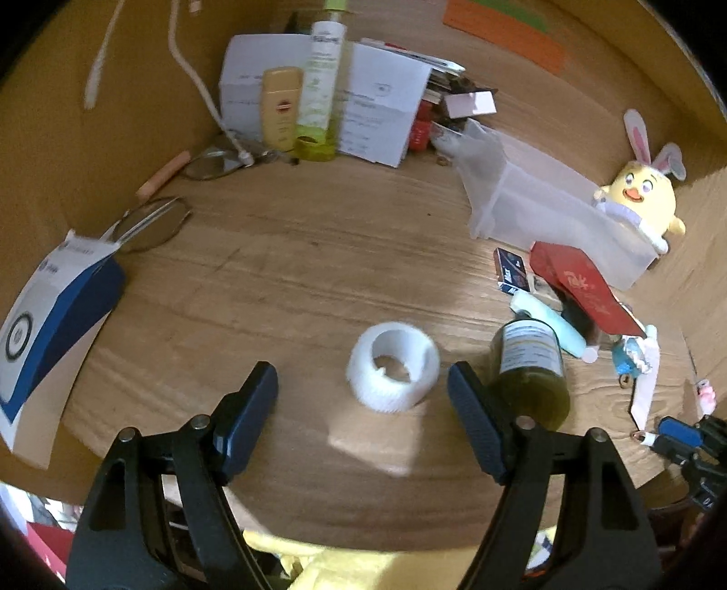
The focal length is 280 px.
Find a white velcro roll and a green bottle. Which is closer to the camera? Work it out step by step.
White velcro roll: at (400, 341), depth: about 12.8 cm
Green bottle: at (526, 359), depth: about 10.1 cm
Compare the depths: 10.1 < 12.8
Closer: green bottle
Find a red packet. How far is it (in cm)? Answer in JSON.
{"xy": [569, 271], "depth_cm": 17.6}
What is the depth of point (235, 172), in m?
0.244
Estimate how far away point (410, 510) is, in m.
0.090
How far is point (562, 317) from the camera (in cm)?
18.3
